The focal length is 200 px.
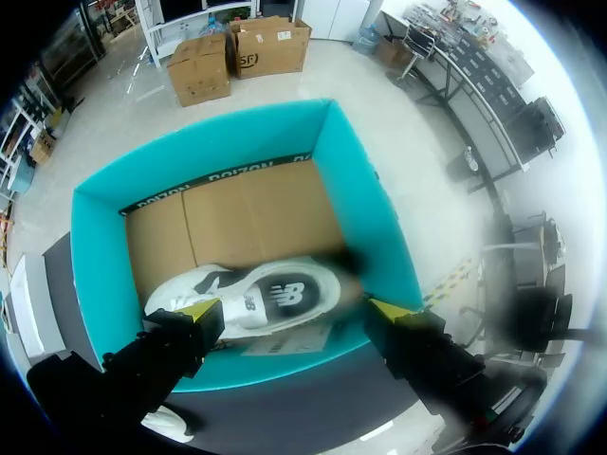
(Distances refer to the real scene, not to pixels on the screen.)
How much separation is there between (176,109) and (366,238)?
5.750 ft

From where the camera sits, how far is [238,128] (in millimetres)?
228

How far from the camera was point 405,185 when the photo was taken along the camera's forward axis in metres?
1.330

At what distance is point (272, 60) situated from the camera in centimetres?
123.9

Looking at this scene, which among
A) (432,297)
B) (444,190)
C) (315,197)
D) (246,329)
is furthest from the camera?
(444,190)

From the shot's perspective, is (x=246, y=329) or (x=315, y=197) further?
(x=315, y=197)

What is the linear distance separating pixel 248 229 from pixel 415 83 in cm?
281.7

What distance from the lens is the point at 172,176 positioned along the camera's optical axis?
0.267 m

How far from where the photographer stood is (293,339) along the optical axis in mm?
230

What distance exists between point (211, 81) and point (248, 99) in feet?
1.137

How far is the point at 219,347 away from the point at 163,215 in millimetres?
250

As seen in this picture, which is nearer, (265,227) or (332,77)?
(265,227)

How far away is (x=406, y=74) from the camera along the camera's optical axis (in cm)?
162.9

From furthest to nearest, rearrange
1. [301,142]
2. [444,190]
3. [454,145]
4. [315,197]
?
[454,145]
[444,190]
[315,197]
[301,142]

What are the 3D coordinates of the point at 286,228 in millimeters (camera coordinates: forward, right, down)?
(336, -18, -2)

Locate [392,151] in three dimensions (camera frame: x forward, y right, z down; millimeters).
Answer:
(1381, 754, -627)

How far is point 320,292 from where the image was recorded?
9.52 inches

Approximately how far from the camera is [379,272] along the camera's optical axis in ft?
0.838

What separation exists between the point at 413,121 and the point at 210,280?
2.111 metres

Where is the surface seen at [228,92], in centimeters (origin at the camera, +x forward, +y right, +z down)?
(123.7, -54.5, -108.2)

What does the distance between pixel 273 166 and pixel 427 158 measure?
170.4 centimetres

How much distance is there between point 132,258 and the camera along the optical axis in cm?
28.1

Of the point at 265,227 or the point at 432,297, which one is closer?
the point at 265,227
